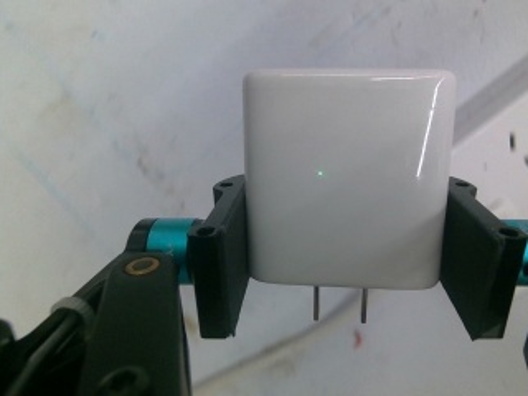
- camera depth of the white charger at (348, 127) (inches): 3.4
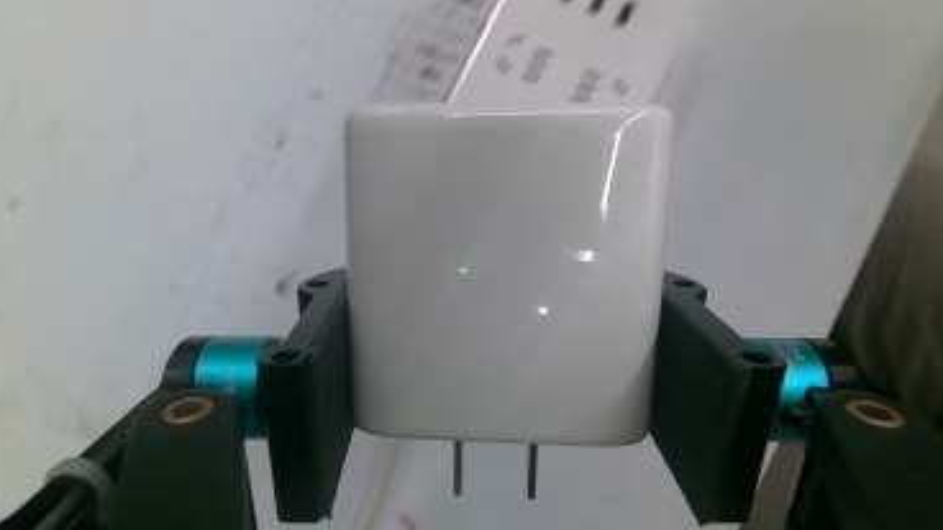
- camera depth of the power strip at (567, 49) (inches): 10.3
